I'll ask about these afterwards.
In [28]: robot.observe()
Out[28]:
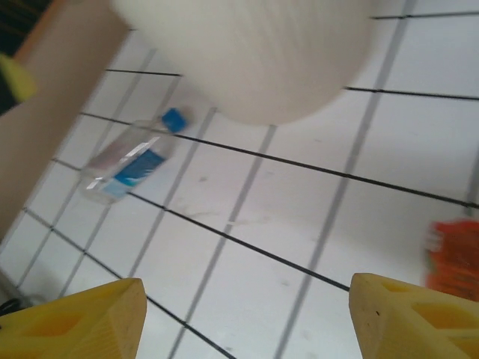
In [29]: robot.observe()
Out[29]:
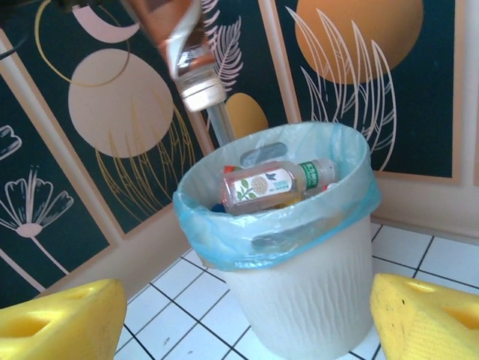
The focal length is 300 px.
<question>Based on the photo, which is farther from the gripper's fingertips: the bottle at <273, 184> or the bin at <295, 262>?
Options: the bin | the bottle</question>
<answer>the bottle</answer>
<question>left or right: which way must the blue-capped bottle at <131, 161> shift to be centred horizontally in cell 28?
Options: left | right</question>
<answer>right</answer>
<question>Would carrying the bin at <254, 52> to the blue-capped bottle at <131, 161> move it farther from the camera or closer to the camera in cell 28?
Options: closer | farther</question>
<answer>farther</answer>
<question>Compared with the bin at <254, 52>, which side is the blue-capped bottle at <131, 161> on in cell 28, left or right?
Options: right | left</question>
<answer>left</answer>
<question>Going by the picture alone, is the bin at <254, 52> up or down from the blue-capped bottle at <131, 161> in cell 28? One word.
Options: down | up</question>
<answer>up</answer>
